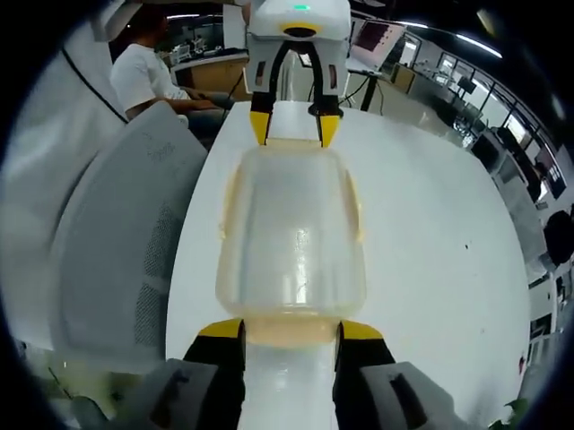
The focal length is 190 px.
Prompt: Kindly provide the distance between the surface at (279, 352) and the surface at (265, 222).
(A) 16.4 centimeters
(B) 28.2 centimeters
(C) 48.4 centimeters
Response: A

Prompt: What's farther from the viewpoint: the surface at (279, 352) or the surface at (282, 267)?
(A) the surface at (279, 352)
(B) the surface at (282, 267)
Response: A

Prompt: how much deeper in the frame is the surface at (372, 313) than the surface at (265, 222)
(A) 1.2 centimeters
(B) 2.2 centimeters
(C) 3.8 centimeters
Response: C

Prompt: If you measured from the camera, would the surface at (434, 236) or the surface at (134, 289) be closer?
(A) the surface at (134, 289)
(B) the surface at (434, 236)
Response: A

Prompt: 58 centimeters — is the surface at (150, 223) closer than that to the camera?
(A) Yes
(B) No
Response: A

